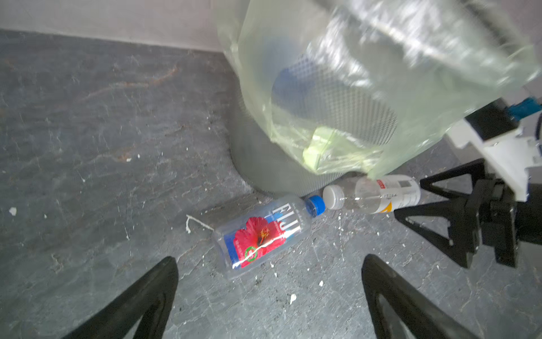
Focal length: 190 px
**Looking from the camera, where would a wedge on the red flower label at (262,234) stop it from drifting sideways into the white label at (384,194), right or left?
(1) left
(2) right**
2

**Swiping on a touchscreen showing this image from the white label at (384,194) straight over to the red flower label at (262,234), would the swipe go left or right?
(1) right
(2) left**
2

